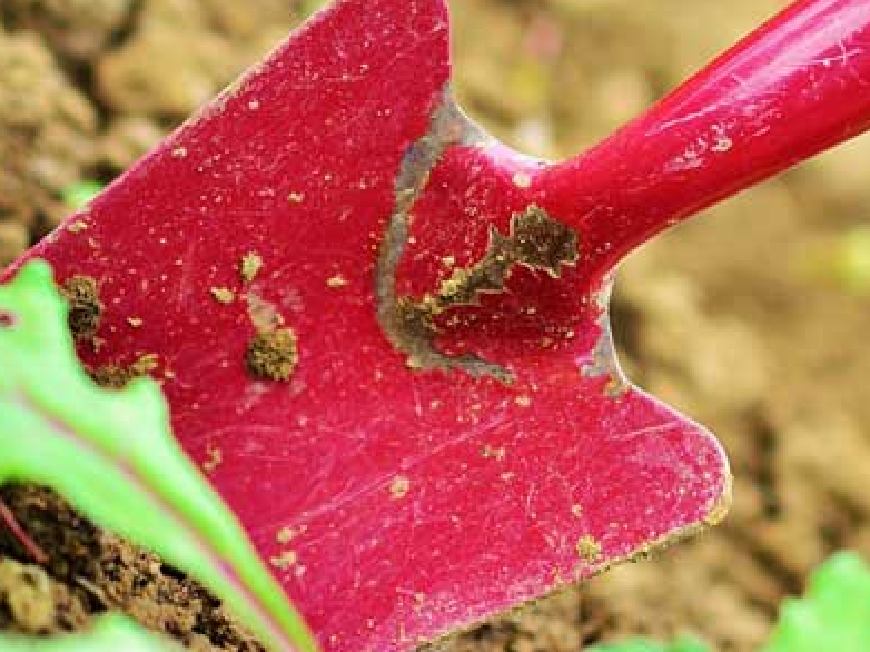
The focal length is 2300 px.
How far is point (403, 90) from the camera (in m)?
0.358
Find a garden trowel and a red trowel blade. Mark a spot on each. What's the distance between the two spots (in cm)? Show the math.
Garden trowel: at (490, 259), depth ≈ 36.0 cm
Red trowel blade: at (330, 359), depth ≈ 35.7 cm
Gap in the image plane ≈ 2.9 cm
Depth gap = 36.0 - 35.7 = 0.3 cm
Straight-line distance = √(gap in the image plane² + depth gap²) = √(2.9² + 0.3²) = 2.9 cm
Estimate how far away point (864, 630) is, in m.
0.283
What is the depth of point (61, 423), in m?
0.287
